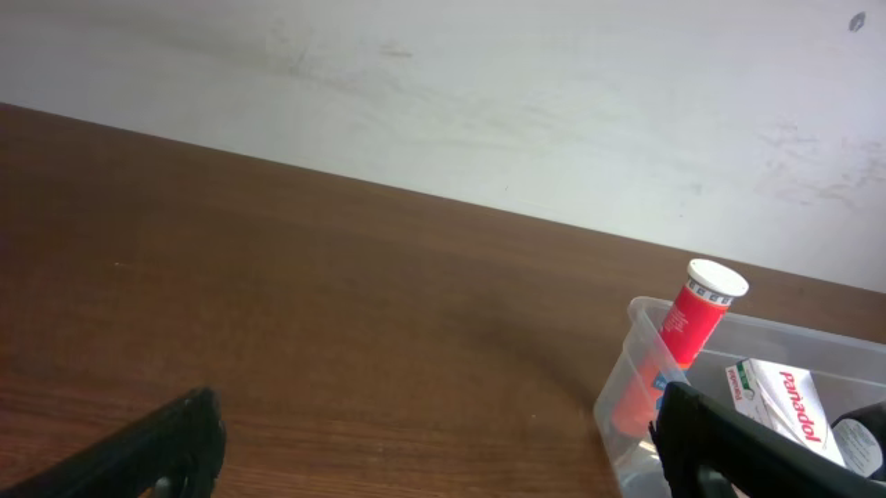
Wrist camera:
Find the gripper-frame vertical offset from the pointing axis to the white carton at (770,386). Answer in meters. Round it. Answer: 0.15 m down
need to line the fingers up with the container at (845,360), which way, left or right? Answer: right
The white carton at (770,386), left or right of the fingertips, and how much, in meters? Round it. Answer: 0.22 m to the right
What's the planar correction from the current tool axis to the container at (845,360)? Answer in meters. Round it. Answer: 0.30 m to the right, then 0.15 m down
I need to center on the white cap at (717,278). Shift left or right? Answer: right
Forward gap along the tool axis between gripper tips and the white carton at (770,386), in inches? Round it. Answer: approximately 6 in
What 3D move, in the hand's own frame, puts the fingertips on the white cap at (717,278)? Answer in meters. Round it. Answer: 0.16 m to the right, then 0.06 m down, then 0.16 m forward
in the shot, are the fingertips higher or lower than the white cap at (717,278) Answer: lower
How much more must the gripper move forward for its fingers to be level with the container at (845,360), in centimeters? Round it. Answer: approximately 19 cm
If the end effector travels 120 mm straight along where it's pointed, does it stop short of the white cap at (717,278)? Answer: yes
